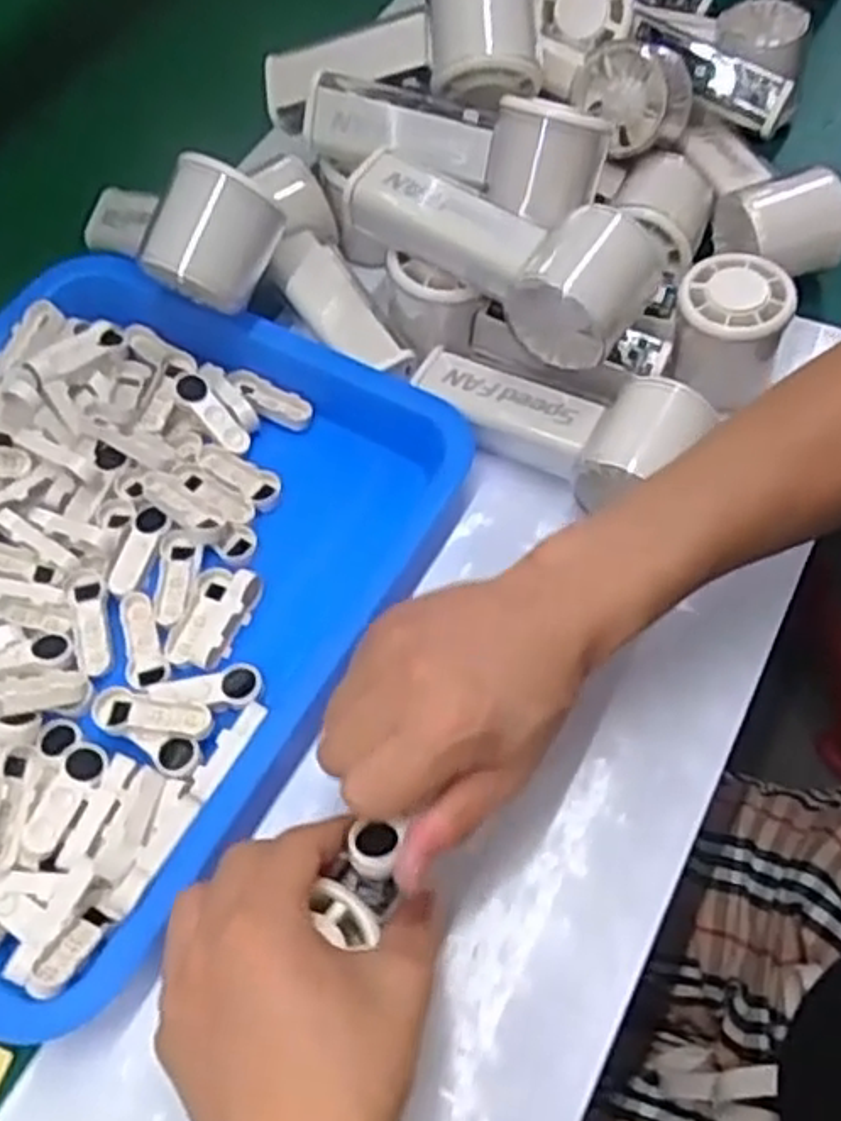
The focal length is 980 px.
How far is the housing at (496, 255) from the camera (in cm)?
47.5
